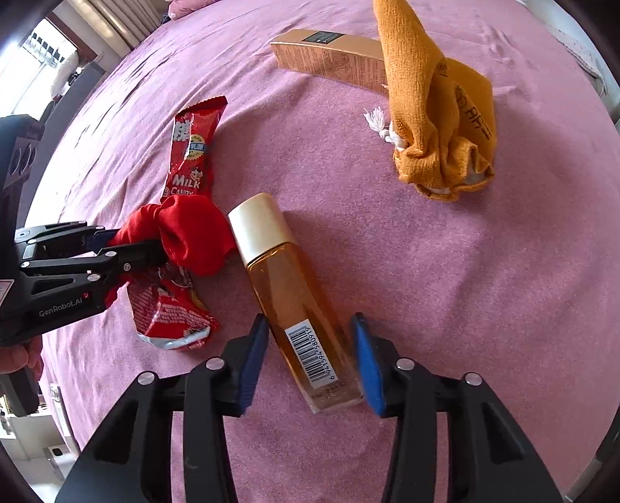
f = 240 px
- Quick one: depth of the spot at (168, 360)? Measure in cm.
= 15.0
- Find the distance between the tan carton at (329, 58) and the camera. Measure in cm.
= 13.9
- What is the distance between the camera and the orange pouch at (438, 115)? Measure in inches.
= 3.3
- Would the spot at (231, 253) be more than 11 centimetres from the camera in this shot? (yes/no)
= Yes.
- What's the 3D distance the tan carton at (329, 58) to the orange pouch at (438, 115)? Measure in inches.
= 4.7
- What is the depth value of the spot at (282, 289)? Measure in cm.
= 11.3
